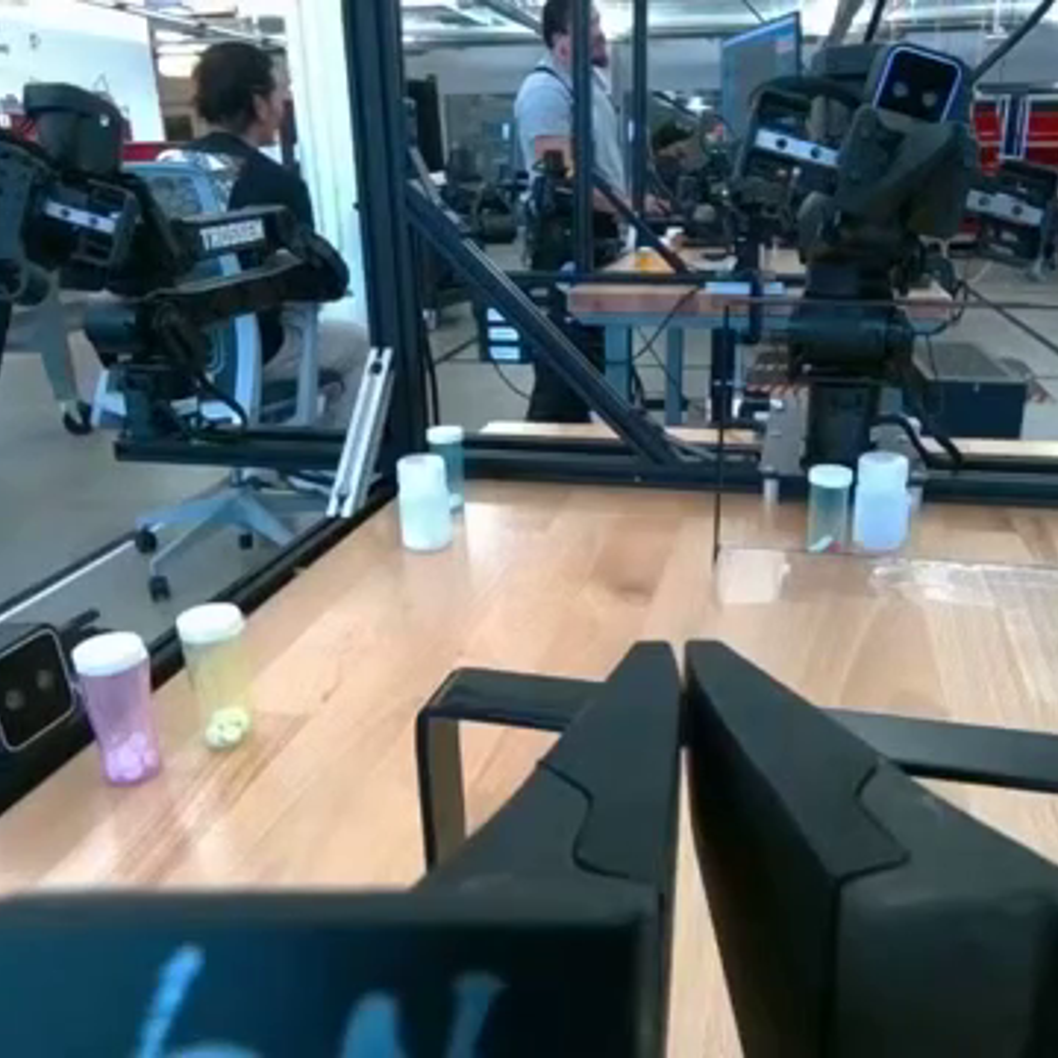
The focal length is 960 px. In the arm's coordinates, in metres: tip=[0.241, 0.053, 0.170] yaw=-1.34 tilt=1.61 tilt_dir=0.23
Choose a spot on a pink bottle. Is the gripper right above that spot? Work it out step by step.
Pink bottle: at (113, 656)
Spot straight below the gripper: below the image
Error right in the image ≈ -0.216 m
Error up in the image ≈ 0.257 m
Image right, in the arm's axes = (cos(yaw), sin(yaw)) = (cos(-1.34), sin(-1.34)) = (0.229, -0.973)
Image up, in the arm's axes = (-sin(yaw), cos(yaw)) = (0.973, 0.229)
Move = error right * image right + error up * image up = -0.216 * (0.229, -0.973) + 0.257 * (0.973, 0.229) = (0.201, 0.269) m
New position = tip + move = (0.241, 0.053) + (0.201, 0.269) = (0.442, 0.322) m
Length of the move = sqrt(0.201^2 + 0.269^2) = 0.336 m
Lined up (within 0.02 m)? 0.336 >= 0.02, so no
